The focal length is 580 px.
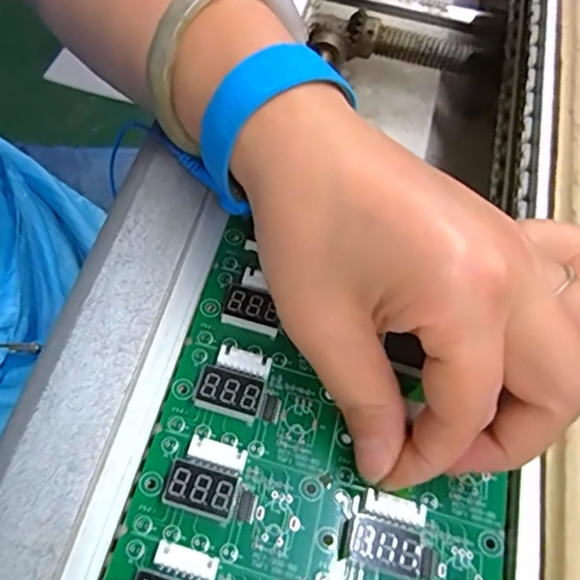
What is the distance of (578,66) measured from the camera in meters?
0.331

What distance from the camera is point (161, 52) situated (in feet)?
0.708

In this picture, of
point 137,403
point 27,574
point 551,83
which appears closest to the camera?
point 27,574

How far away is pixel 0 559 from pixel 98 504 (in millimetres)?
34

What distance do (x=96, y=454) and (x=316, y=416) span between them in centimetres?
8.1

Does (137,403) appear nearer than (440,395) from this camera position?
No

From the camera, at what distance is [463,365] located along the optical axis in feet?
0.548

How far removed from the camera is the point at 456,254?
0.163 metres

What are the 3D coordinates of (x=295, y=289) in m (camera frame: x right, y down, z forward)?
(0.001, 0.000, 0.182)

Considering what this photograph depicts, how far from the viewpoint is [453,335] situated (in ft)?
0.539

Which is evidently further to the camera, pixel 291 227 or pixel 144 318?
pixel 144 318

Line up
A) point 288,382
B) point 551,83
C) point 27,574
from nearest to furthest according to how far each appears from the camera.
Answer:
point 27,574, point 288,382, point 551,83

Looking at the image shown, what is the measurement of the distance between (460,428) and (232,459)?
0.073 metres

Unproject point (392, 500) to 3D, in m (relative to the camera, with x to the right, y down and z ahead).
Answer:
(0.034, 0.072, 0.200)

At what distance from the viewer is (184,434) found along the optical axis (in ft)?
0.667

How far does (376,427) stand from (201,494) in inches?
2.42

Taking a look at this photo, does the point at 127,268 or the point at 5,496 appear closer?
the point at 5,496

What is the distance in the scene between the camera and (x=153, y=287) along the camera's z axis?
22.0 centimetres

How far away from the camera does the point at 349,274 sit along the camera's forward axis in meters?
0.172

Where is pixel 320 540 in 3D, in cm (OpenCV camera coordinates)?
(1.0, 8.5, 19.4)

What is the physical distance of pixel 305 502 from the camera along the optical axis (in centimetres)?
20.0

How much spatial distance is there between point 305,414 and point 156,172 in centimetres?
12.1

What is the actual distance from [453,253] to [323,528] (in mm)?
101
